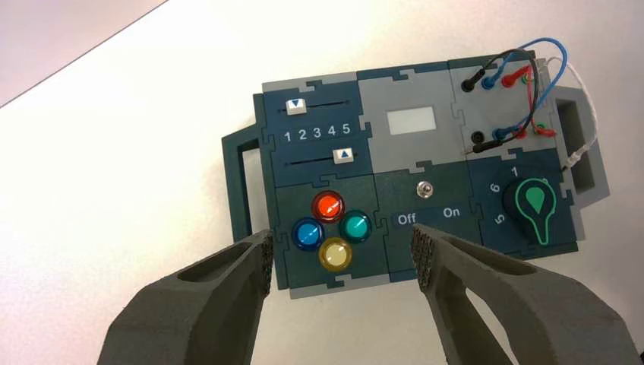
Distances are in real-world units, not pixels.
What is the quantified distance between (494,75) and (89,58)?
0.487 meters

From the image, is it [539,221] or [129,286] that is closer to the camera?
[539,221]

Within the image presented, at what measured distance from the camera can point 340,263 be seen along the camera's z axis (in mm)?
313

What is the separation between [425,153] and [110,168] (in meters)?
0.376

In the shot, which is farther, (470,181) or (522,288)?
(470,181)

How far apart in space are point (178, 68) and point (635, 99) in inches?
24.28

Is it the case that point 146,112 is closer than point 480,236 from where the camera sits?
No

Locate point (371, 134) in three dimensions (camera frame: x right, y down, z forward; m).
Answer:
(0.051, -0.052, 0.336)

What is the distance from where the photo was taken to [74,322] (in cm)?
38.6

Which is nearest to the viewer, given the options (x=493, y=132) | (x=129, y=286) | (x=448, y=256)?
(x=448, y=256)

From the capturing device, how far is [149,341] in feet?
0.226

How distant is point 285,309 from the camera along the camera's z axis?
399 millimetres

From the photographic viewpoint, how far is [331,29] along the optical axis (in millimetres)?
438

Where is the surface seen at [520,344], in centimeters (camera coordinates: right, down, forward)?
(4.7, 3.8, 7.7)

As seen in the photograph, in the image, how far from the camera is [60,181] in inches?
15.84

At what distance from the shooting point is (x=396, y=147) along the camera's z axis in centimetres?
33.6

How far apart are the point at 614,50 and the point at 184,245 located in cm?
63.3

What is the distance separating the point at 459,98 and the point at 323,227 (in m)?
0.195

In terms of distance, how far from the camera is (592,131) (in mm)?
345

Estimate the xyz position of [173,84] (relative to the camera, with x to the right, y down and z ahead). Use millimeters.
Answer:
(-190, -130, 421)

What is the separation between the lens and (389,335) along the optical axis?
40.1 cm

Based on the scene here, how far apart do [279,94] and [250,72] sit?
0.118m

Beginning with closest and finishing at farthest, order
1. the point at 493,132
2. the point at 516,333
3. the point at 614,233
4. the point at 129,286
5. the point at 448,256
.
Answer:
the point at 516,333 → the point at 448,256 → the point at 493,132 → the point at 129,286 → the point at 614,233
